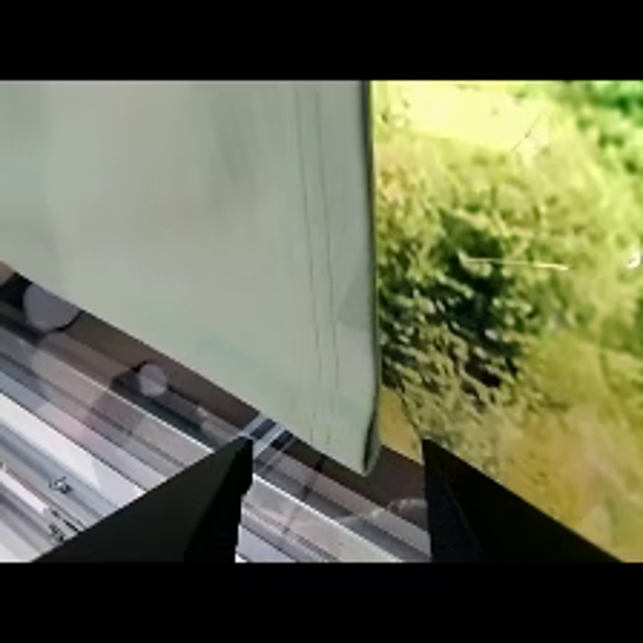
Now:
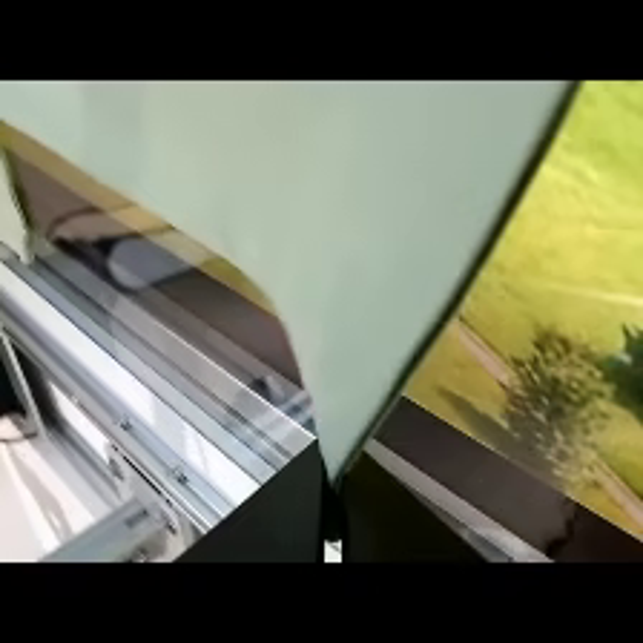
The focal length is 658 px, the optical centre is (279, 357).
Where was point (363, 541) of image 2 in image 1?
on the gripper
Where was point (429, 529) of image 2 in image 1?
on the gripper
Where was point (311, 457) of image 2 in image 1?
on the gripper
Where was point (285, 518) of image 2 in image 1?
on the gripper
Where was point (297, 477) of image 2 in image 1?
on the gripper
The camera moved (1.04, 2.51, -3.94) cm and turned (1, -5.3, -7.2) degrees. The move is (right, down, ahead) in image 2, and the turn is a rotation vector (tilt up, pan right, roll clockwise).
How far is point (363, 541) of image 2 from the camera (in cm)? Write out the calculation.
Match in image 1: it moves with the camera, so can't triangulate
Estimated depth ≈ 11.5 cm
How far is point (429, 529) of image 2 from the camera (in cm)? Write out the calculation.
Match in image 1: it moves with the camera, so can't triangulate
Estimated depth ≈ 11.4 cm
